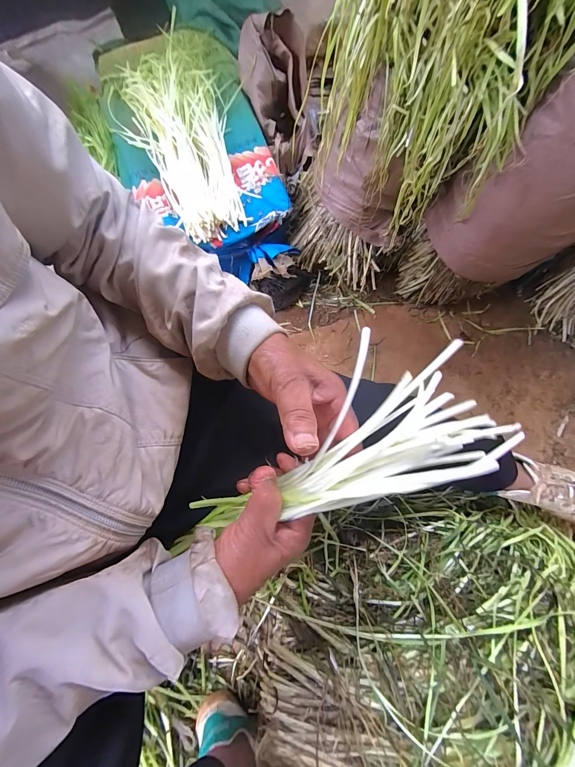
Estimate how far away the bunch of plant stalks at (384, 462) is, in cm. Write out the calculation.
Endpoints: (189, 506), (523, 432)
True size ≈ 32.5 cm
Size in pixels = √((523 − 189)² + (506 − 432)²) = 342 px
Focal length ≈ 300 px
Distance = focal length × true size ÷ size in pixels = 300 × 32.5 ÷ 342 = 28.5 cm
